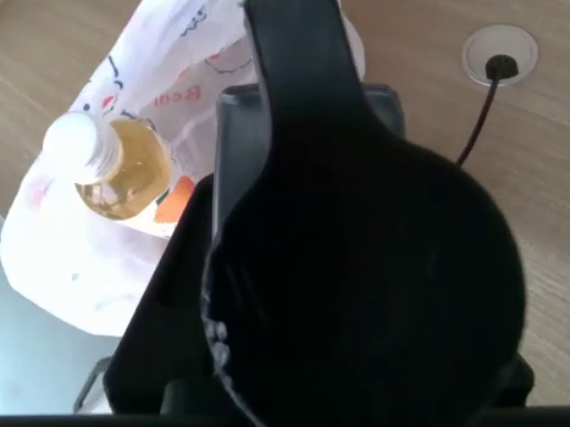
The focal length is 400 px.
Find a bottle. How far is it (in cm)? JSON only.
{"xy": [110, 156], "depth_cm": 22.0}
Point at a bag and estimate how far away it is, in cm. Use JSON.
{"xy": [77, 258], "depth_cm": 30.7}
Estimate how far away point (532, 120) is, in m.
0.321
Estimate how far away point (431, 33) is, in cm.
36.9
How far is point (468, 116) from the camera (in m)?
0.337
